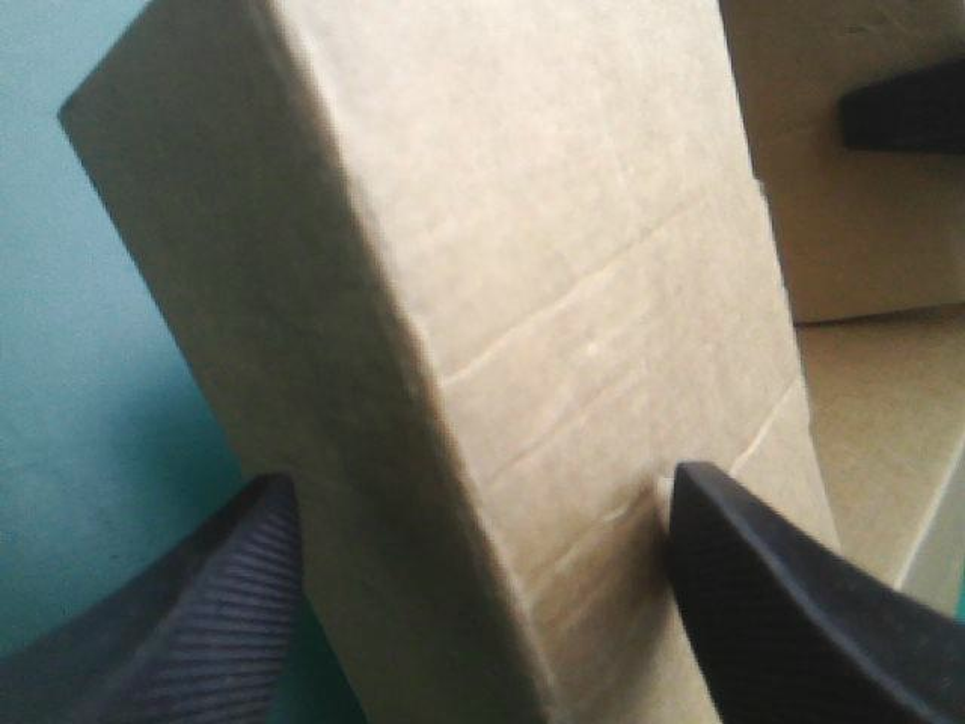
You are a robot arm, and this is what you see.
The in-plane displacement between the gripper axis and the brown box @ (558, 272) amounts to 0.011 m to the right and 0.040 m up.
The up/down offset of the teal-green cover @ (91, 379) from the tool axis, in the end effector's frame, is 0.055 m down.
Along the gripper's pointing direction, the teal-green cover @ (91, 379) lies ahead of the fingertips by 0.175 m.
